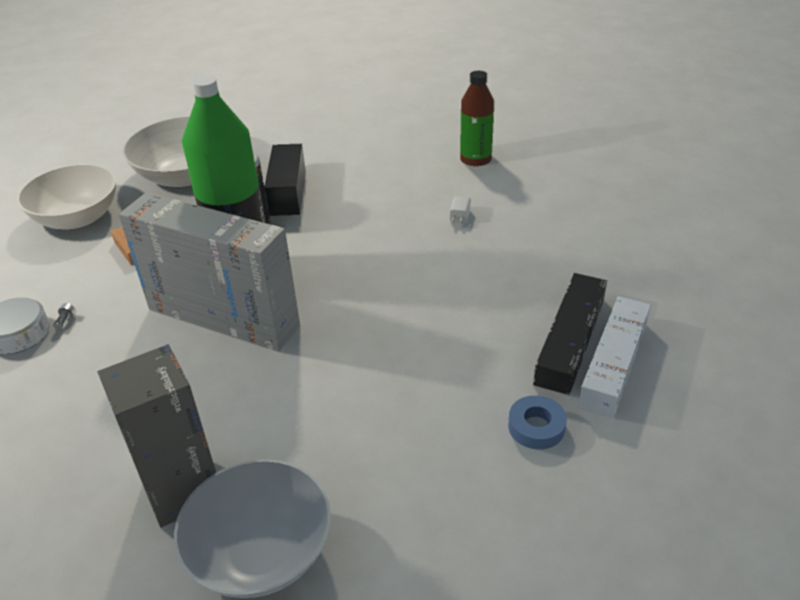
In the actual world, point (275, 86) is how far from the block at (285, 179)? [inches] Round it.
approx. 18 in

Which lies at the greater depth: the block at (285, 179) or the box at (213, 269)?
the block

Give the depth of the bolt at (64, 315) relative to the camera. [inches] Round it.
approx. 43 in

